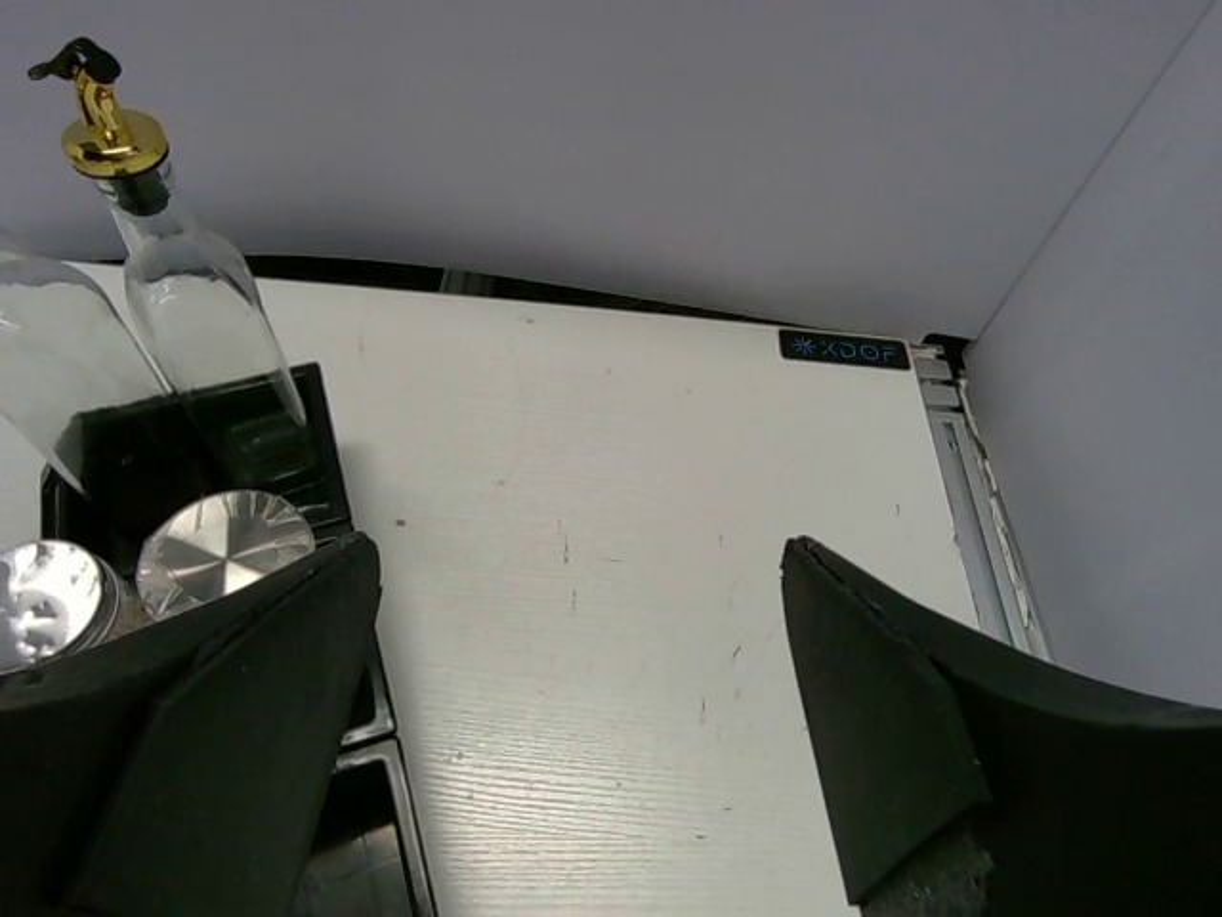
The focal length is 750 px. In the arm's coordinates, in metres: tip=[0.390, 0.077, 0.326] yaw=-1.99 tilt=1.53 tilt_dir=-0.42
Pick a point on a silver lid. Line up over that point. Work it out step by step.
Silver lid: at (231, 539)
Spot straight below the gripper: (559, 844)
Offset right in the image ≈ -0.143 m
Offset up in the image ≈ 0.085 m
Image right, in the arm's axes = (cos(yaw), sin(yaw)) = (cos(-1.99), sin(-1.99)) = (-0.407, -0.913)
Image up, in the arm's axes = (-sin(yaw), cos(yaw)) = (0.913, -0.407)
Move = offset right × image right + offset up × image up = -0.143 × (-0.407, -0.913) + 0.085 × (0.913, -0.407) = (0.136, 0.096) m
New position = tip + move = (0.390, 0.077) + (0.136, 0.096) = (0.526, 0.173) m
Distance to move = √(0.136² + 0.096²) = 0.166 m
Lined up before the move (within 0.02 m)? 0.166 ≥ 0.02, so no
